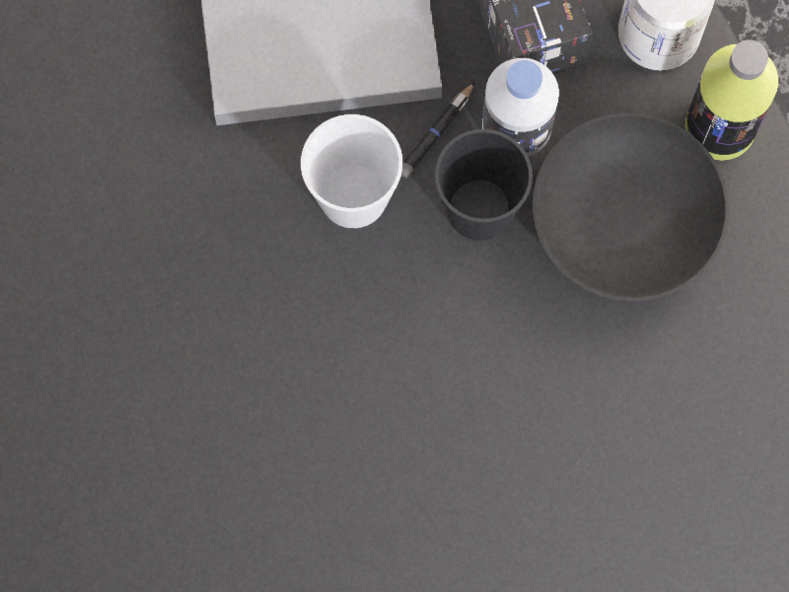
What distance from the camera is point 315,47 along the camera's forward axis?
2062mm

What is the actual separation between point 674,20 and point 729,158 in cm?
15.0

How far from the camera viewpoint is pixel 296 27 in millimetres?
2067

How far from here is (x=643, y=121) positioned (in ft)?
6.695

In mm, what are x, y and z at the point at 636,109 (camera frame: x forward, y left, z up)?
(2081, -215, 166)

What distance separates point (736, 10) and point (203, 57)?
3.386ft

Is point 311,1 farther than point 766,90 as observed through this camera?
Yes

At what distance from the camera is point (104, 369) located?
6.630ft

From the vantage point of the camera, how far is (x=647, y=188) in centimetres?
205.8

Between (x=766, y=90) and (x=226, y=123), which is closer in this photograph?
(x=766, y=90)

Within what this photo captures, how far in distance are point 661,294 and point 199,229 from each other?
40.6 cm

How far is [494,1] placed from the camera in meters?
2.022

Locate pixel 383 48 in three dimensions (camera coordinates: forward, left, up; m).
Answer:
(2.062, 0.010, 0.217)

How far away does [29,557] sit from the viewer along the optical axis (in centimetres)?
198.0

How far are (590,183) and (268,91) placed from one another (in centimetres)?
29.3

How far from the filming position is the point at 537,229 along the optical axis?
201.0 cm
